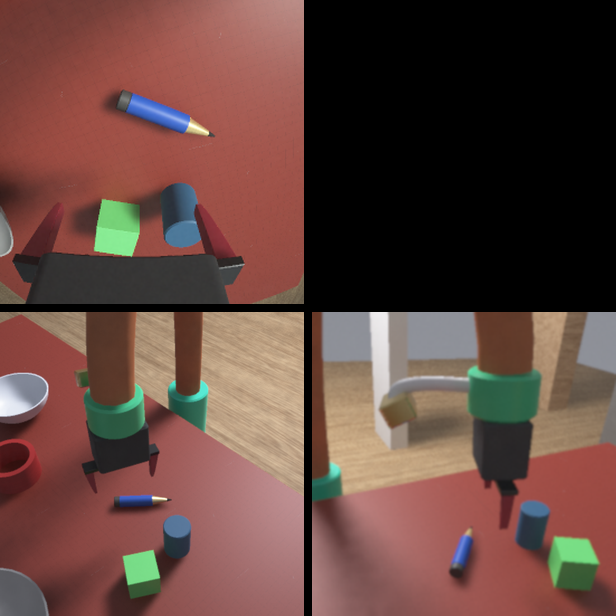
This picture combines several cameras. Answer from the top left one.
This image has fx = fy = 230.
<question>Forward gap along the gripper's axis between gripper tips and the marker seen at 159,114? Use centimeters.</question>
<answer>Approximately 8.1 cm.</answer>
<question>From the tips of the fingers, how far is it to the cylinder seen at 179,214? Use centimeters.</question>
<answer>Approximately 8.9 cm.</answer>
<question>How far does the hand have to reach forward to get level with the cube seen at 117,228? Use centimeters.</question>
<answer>Approximately 6.4 cm.</answer>
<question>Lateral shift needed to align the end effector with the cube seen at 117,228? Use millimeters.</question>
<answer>Left: 12 mm.</answer>
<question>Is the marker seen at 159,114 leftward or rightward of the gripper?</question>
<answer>Right.</answer>
